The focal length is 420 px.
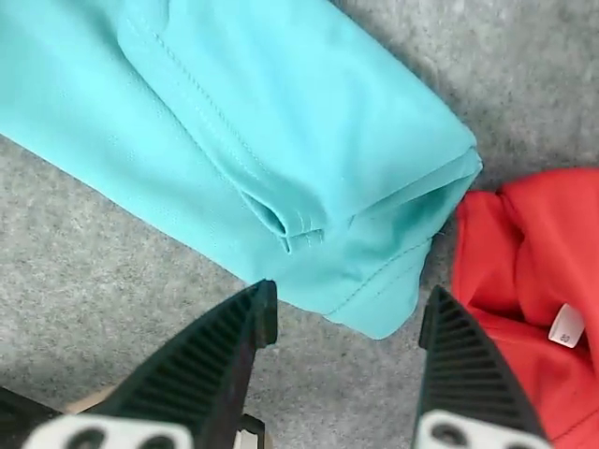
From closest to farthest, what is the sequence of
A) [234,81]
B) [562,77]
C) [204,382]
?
[204,382]
[234,81]
[562,77]

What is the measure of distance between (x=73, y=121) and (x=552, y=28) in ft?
0.69

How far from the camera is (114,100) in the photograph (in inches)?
7.11

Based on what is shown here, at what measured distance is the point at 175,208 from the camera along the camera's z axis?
0.19 m

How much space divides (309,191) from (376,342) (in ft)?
0.33

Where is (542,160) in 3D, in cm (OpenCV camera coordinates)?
(11.1, -3.1, 20.2)

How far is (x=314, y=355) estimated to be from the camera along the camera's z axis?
0.23 metres

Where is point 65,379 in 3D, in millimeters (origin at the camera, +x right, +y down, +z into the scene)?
(-131, 83, 228)

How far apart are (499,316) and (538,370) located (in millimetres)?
26

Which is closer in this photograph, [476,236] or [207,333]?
[207,333]

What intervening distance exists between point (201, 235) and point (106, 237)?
48 millimetres

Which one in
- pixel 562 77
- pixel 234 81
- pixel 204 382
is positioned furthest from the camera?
pixel 562 77

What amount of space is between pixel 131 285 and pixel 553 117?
21.8 centimetres

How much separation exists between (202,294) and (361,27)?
5.76 inches

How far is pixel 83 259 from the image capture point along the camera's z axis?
20.7cm

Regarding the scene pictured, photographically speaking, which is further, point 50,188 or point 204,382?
point 50,188

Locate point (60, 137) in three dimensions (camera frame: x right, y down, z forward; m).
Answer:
(-0.108, -0.038, 0.184)

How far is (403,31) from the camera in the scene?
18.1 cm

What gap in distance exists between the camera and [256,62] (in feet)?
0.54

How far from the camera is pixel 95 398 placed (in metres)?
0.23

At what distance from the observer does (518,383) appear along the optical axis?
0.279 ft

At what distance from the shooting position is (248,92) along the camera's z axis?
17.0 cm

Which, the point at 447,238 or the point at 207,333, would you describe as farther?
the point at 447,238
